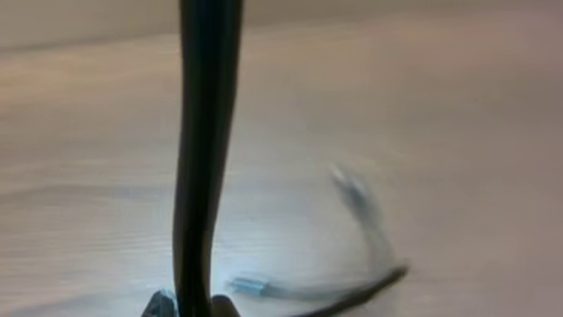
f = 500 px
Query: What distance separates the surface at [536, 20] from the camera? In cm, please.
Result: Its depth is about 53.0 centimetres.
Query: The surface at [423, 225] closer than 30 centimetres to the lens? Answer yes or no.
Result: No
Query: Given the surface at [342, 297] and the surface at [300, 30], return the one closer to the camera.
Result: I'd say the surface at [342, 297].
Query: Find the depth of the surface at [108, 208]. In cm, please.
Result: I'd estimate 44.3 centimetres.
Query: The surface at [326, 93] — depth? In cm, please.
Result: About 49.2 centimetres.
Query: Straight-line distance, the surface at [326, 93] to the surface at [300, 30]? In cm, please.
Result: Looks like 7.5 centimetres.
Query: distance camera the surface at [433, 293]
In cm, please.
Result: I'd estimate 43.8 centimetres.
Query: Distance, the surface at [423, 225] to the surface at [108, 208]? In cm, please.
Result: Looks like 27.9 centimetres.
